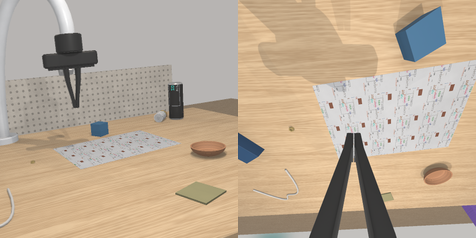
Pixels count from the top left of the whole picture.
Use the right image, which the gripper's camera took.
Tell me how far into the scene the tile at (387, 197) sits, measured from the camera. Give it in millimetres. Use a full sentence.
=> The tile at (387, 197) appears at a camera distance of 435 mm.
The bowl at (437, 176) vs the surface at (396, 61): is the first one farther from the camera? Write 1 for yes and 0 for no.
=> 1
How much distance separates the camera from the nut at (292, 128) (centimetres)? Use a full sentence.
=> From the lens, the nut at (292, 128) is about 24.5 cm away.
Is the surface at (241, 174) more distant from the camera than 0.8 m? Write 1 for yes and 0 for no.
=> 0
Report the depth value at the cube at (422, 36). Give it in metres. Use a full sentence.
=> The estimated depth of the cube at (422, 36) from the camera is 0.135 m.
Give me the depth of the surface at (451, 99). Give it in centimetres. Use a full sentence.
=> The distance from the camera to the surface at (451, 99) is 22.4 cm.
